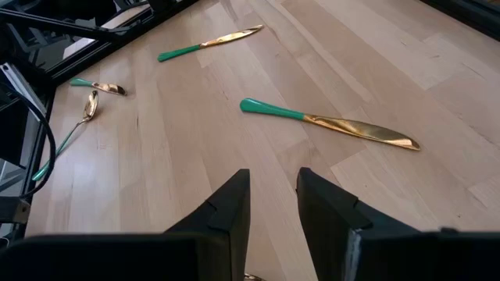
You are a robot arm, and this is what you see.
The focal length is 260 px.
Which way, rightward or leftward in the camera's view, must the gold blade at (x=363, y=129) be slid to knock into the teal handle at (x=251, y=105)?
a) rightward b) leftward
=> b
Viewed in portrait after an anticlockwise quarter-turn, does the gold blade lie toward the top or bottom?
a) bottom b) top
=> b
